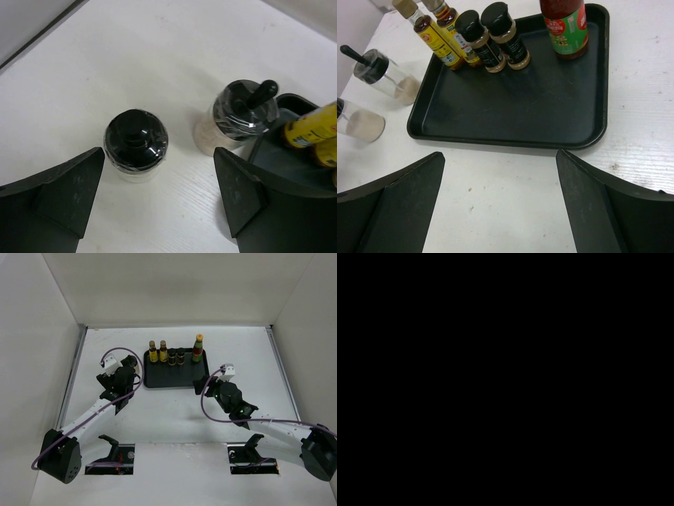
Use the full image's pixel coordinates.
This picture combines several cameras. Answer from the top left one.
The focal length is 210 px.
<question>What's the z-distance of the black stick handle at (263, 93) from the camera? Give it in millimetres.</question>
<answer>179</answer>
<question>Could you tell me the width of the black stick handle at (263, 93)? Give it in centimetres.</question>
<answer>1.4</answer>
